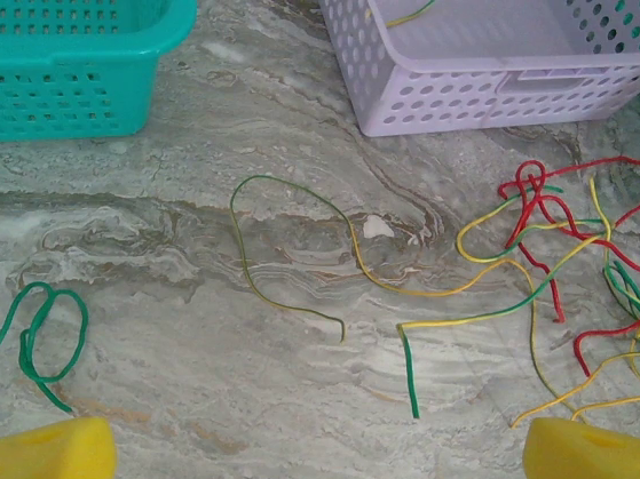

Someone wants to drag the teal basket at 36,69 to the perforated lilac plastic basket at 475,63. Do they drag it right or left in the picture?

Right

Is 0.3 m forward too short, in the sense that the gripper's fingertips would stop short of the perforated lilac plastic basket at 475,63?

No

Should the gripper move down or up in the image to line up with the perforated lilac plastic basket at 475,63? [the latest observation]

Up

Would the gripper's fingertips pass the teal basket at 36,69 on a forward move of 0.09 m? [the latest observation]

No

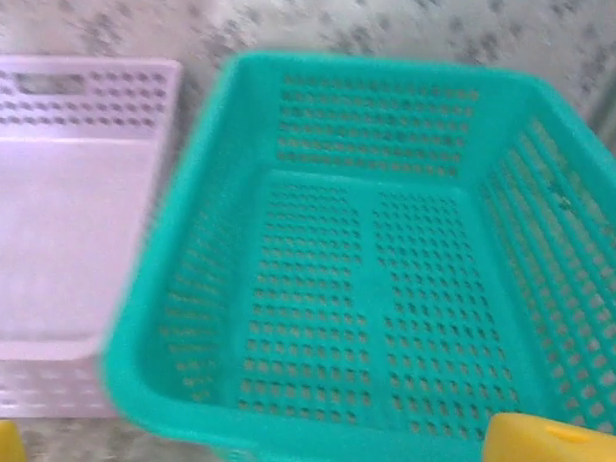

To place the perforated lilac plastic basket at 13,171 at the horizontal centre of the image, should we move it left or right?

Right

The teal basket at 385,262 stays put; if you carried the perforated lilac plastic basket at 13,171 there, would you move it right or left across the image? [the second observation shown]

Right

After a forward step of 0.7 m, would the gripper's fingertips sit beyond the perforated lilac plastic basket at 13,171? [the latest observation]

Yes

